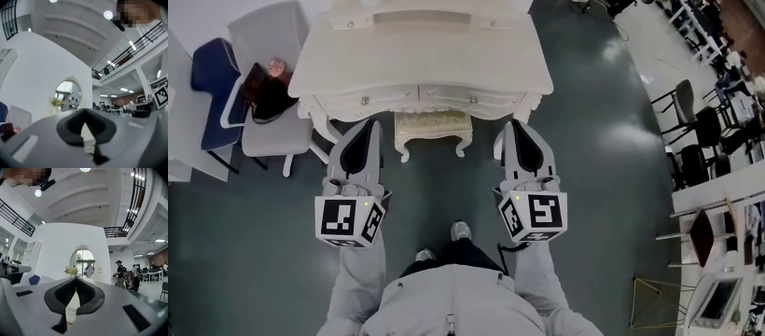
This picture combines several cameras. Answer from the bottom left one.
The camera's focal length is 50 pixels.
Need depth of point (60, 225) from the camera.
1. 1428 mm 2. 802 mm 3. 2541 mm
1. 1428 mm
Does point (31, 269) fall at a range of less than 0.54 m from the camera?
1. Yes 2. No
2. No
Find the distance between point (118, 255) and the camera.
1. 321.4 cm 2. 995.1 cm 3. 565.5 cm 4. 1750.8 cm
1. 321.4 cm
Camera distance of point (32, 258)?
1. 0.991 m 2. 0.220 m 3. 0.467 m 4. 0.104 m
1. 0.991 m
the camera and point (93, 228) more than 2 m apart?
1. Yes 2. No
2. No
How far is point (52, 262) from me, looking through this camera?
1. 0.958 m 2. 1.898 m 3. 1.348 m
1. 0.958 m
